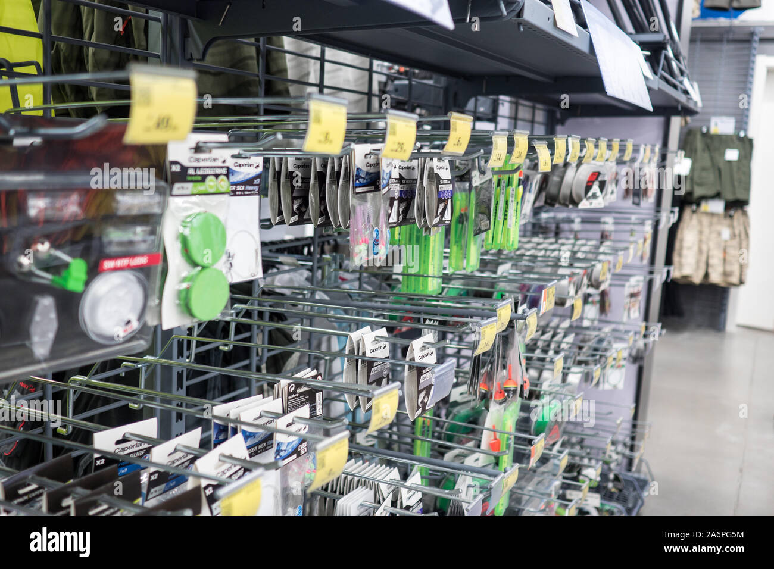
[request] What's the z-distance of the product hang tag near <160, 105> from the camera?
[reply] 32.3 inches
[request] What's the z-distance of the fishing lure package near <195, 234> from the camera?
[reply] 38.3 inches
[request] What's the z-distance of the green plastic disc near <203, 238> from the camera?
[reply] 38.6 inches
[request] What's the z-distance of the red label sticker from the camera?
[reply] 36.1 inches
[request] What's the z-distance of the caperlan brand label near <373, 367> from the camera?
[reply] 53.4 inches
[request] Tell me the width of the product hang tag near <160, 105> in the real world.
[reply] 2.1 inches
